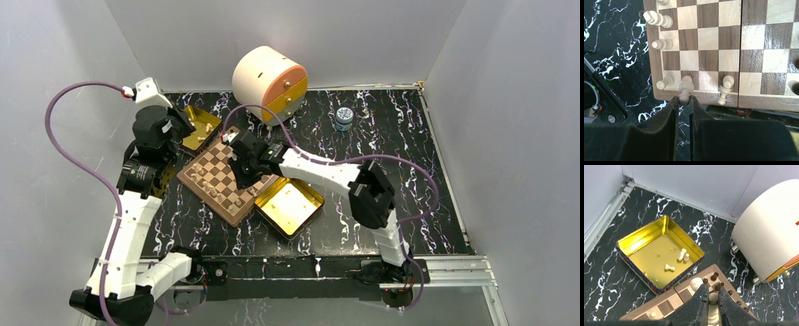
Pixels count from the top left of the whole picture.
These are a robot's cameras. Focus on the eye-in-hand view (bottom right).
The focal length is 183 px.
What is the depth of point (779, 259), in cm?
41.4
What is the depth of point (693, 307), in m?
0.096
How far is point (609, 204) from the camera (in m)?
0.577
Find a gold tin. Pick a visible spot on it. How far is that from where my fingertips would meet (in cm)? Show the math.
Where the fingertips would meet: at (713, 289), depth ~ 14.9 cm
Gold tin: at (646, 253), depth ~ 51.4 cm
Forward = object depth - fingertip depth = 51.4 - 14.9 = 36.5 cm
Right of the fingertips ~ -19.5 cm
Down from the fingertips ~ -5.8 cm
Straight-line distance = sqrt(forward**2 + right**2 + down**2) = sqrt(36.5**2 + (-19.5)**2 + (-5.8)**2) = 41.8 cm
